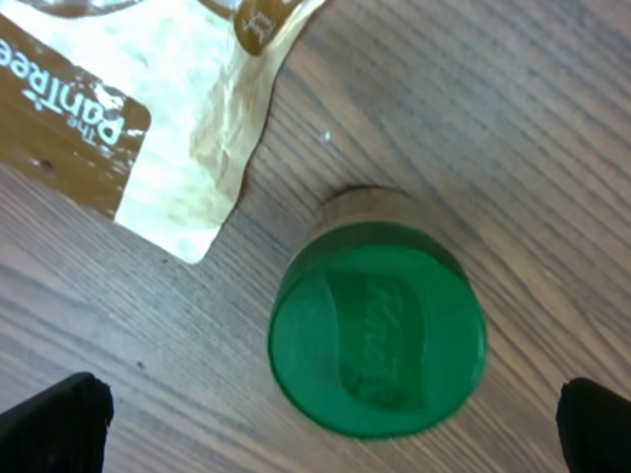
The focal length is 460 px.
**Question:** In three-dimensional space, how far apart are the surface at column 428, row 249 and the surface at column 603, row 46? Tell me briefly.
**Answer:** About 5.1 inches.

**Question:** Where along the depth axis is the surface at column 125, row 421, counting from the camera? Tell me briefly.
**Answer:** Looks like 10.1 inches.

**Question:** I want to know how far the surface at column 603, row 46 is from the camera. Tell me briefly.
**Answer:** Approximately 7.1 inches.

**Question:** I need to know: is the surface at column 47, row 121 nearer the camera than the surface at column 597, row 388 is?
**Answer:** nope

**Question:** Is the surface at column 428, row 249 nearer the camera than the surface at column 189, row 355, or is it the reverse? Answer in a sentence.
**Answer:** The surface at column 428, row 249 is nearer the lens.

